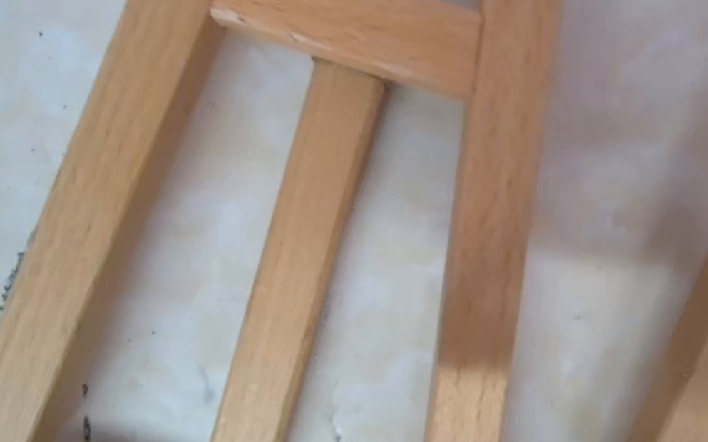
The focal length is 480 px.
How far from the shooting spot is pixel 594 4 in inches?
5.53

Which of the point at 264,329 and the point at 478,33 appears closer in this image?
the point at 478,33

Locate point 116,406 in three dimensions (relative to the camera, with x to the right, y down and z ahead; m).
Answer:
(-0.074, 0.055, 0.162)

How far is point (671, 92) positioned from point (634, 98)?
0.46 inches

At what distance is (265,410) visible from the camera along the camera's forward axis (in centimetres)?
14.2

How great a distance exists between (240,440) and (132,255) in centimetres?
6.4

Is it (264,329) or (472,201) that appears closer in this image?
(472,201)

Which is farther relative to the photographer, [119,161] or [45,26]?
[45,26]

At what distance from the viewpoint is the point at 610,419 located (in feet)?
0.474

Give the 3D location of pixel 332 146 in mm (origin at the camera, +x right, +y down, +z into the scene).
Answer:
(-5, -20, 136)

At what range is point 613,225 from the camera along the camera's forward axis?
14.2 centimetres

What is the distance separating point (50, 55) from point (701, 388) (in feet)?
0.681

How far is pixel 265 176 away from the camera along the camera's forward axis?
15.5cm

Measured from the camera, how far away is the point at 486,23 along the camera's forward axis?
11.5cm

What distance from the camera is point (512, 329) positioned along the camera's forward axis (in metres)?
0.119

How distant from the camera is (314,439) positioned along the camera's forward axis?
0.511 feet

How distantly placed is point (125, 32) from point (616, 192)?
0.145m

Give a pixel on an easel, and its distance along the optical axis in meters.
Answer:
(292, 235), 0.139 meters
